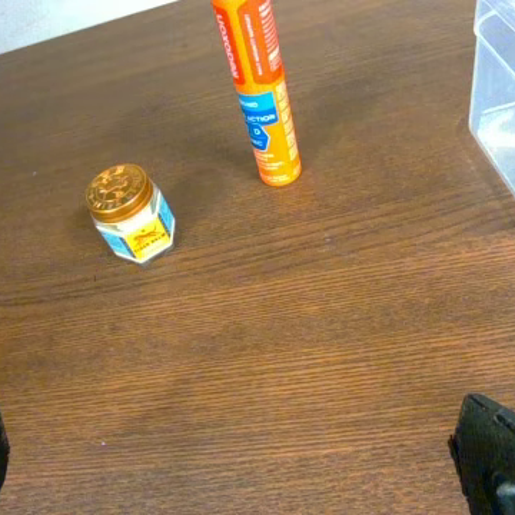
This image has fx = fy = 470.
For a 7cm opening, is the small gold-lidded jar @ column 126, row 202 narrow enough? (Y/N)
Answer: Y.
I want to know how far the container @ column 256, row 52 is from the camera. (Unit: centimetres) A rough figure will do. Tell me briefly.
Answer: Along the camera's viewing axis, the container @ column 256, row 52 is 23cm out.
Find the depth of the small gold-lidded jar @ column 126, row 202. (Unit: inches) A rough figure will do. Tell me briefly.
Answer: The depth of the small gold-lidded jar @ column 126, row 202 is 10in.
